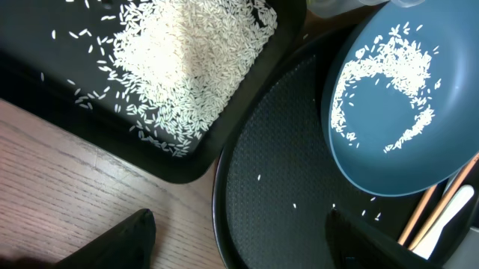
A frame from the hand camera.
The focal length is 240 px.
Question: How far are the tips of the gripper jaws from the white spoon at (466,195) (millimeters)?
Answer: 374 mm

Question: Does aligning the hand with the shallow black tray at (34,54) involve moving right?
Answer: no

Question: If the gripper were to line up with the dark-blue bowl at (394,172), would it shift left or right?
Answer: right

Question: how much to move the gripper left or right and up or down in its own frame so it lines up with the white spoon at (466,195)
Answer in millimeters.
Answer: 298 mm right; 139 mm down

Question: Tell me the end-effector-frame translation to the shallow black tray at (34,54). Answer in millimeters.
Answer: 162 mm left; 46 mm up; 126 mm forward

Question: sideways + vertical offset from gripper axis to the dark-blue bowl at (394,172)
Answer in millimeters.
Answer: 175 mm right; 86 mm down

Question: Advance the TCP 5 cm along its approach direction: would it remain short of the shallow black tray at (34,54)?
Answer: yes

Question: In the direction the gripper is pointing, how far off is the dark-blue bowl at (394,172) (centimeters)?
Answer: 15.7 cm

